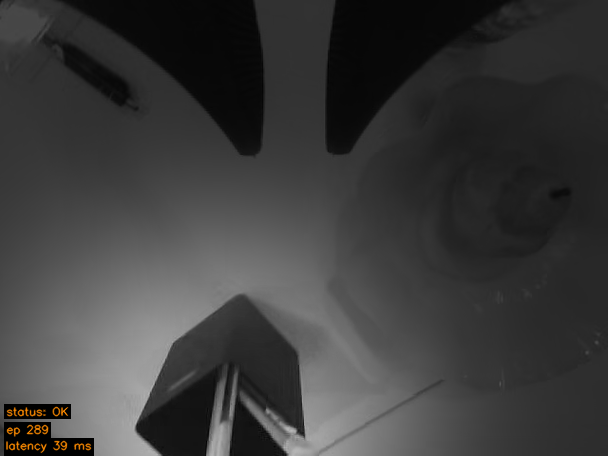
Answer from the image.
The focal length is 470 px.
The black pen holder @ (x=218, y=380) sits 32.8 cm from the camera.
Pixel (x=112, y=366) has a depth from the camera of 37.6 cm.
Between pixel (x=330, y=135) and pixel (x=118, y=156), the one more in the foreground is pixel (x=330, y=135).
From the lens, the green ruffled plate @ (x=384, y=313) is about 32.4 cm away.
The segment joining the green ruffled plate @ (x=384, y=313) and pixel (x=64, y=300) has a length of 24.0 cm.
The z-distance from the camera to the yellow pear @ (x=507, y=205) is 28.4 cm.
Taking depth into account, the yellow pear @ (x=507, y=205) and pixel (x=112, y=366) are 31.5 cm apart.
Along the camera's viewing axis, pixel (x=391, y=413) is 40.1 cm out.
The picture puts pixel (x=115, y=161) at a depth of 33.0 cm.
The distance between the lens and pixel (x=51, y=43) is 30.6 cm.
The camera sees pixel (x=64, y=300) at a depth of 35.7 cm.
